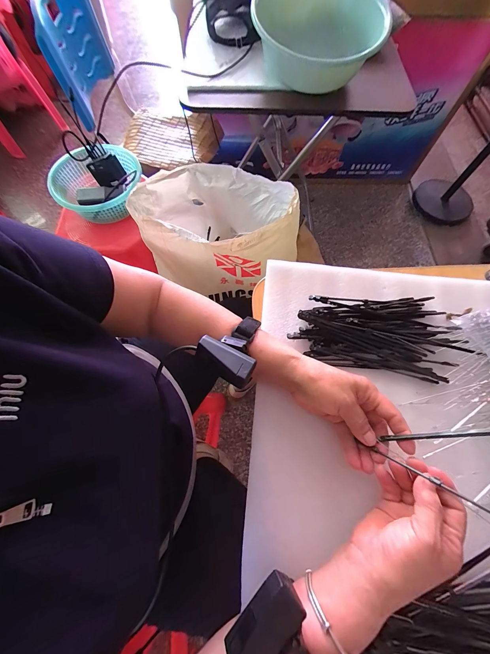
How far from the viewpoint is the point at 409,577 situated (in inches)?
8.52

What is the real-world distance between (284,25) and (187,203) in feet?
1.493

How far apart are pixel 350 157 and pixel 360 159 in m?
0.055

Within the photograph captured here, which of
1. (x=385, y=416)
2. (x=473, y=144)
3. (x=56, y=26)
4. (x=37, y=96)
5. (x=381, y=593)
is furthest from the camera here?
(x=37, y=96)

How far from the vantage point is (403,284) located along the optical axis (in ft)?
1.329

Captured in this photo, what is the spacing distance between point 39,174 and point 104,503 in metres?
2.112

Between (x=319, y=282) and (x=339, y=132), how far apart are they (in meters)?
1.178

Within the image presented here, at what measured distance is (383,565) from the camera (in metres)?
0.222

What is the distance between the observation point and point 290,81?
61.0 cm

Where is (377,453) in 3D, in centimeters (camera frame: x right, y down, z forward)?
(14.7, 14.0, 28.4)

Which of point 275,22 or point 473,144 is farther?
point 473,144

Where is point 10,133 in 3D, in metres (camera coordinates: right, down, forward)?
(-1.481, -1.226, 1.620)

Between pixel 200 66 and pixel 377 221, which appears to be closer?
pixel 200 66

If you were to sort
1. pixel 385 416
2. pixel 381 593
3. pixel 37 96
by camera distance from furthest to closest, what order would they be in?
pixel 37 96 → pixel 385 416 → pixel 381 593

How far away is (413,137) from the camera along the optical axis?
1.218 meters

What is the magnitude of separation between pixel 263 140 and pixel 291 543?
0.960 metres

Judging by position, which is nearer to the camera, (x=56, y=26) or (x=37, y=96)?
(x=56, y=26)

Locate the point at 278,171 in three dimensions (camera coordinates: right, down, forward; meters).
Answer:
(0.117, -0.539, 0.887)

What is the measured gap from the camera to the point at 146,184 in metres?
0.662

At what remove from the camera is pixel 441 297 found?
1.308 feet

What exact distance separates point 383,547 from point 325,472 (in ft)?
0.333

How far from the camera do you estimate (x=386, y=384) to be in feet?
1.152

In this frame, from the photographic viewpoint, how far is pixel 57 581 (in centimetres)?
17.1
